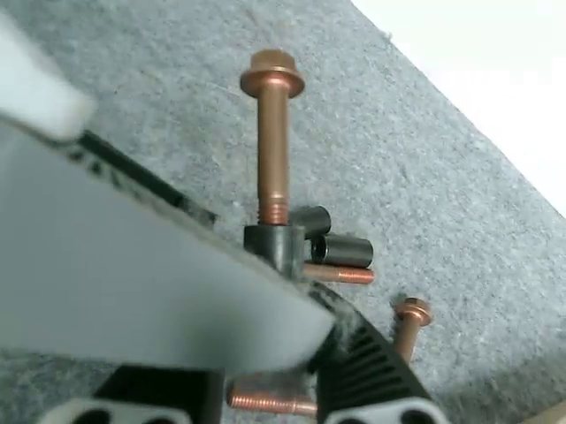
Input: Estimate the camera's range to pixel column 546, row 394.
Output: Pixel column 546, row 394 sits 26 centimeters from the camera.
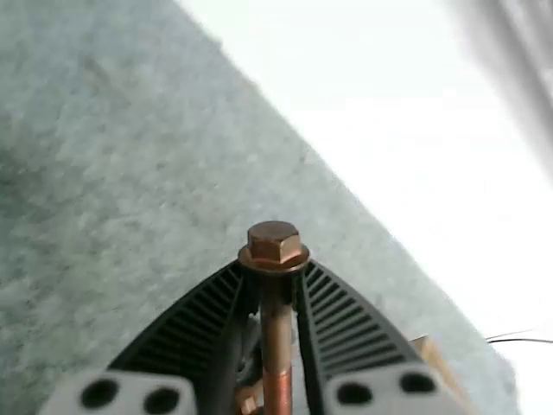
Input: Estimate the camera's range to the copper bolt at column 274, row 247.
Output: The copper bolt at column 274, row 247 sits 12 centimeters from the camera.
